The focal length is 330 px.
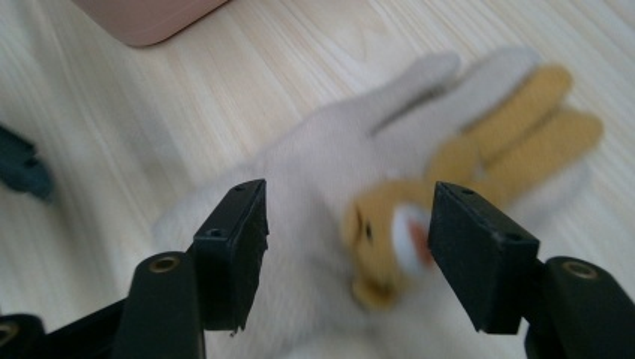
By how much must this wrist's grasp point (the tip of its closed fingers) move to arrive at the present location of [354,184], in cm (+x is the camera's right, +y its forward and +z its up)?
(0.6, 1.6, 0.4)

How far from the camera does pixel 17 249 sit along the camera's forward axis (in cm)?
17.7

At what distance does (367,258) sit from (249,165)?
69 mm

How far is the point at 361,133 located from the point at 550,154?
0.271ft

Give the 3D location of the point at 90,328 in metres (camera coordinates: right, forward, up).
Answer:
(-0.043, 0.061, -0.028)

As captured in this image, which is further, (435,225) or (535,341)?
(435,225)

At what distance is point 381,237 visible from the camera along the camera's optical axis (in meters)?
0.109

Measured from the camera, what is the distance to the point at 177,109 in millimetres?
193

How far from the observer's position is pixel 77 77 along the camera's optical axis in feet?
0.676

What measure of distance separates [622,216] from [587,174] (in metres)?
0.023

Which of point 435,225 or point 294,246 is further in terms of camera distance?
point 294,246

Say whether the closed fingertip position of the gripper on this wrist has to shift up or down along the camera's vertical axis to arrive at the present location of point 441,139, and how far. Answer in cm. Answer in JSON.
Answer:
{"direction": "up", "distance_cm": 2.3}

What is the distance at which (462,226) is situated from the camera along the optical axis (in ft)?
0.257

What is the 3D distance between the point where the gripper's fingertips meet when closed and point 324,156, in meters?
0.030

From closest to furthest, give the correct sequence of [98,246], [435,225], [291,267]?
[435,225], [291,267], [98,246]

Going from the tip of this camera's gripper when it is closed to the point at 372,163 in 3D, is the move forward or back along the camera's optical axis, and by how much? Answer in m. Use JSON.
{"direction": "forward", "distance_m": 0.019}

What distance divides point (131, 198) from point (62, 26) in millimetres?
140

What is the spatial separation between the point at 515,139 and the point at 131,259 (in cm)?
19.6

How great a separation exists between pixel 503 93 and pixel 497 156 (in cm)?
3.1

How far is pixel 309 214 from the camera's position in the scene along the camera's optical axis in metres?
0.128

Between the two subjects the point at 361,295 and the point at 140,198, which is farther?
the point at 140,198

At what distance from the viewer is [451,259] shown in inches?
3.26

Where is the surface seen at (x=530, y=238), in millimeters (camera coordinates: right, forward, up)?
(43, 65, -12)

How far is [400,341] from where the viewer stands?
0.481ft

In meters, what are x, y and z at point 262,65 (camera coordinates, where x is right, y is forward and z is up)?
(-0.033, 0.196, 0.069)

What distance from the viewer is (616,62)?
17.4cm

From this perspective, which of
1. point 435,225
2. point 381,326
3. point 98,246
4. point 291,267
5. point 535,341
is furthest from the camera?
point 98,246
